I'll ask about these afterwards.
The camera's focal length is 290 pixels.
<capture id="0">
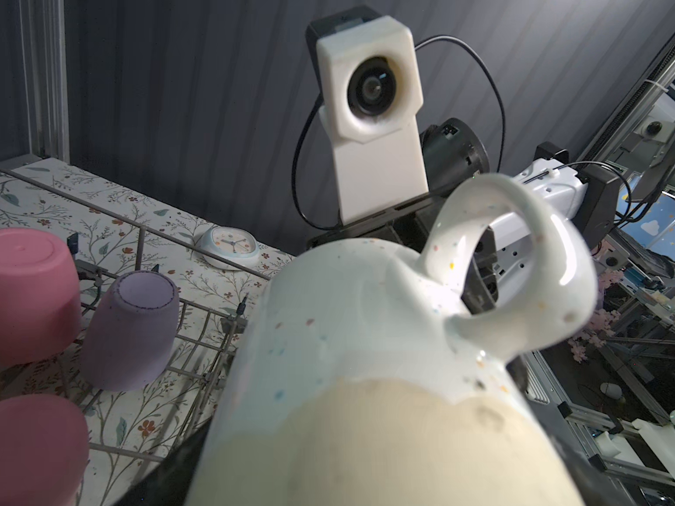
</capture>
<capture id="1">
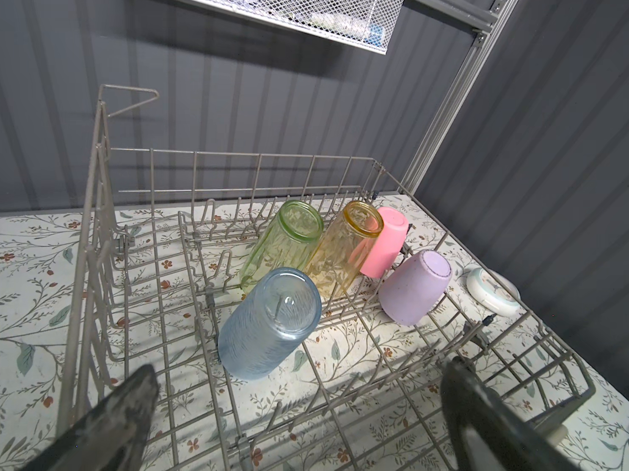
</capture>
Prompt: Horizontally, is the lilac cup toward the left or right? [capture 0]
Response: Left.

